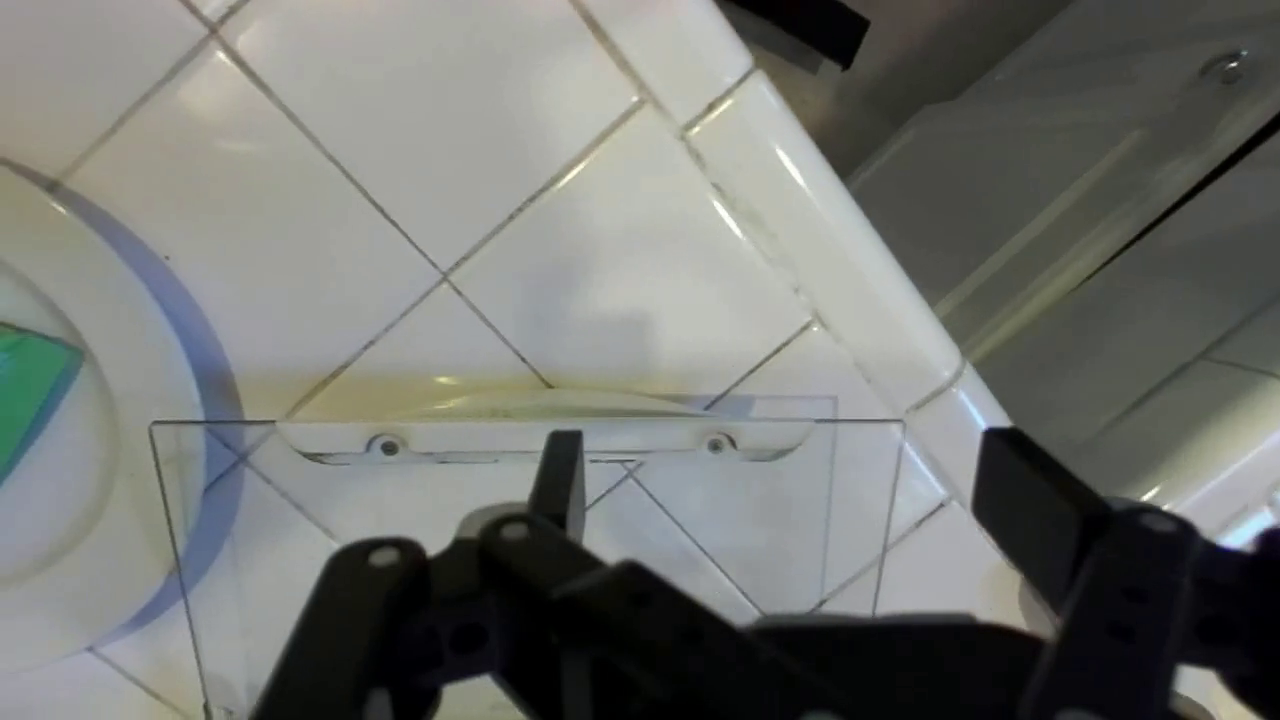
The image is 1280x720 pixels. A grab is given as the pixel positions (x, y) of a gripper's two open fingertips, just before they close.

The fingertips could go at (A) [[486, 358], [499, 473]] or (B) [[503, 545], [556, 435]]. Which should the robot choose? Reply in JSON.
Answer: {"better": "A", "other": "slips"}

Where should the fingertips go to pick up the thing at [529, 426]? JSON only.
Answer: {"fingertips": [[370, 354], [394, 483]]}

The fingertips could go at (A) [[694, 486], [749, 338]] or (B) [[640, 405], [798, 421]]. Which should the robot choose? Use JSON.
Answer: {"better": "A", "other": "finger_hits_object"}

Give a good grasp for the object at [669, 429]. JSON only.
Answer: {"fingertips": [[691, 458], [697, 370]]}

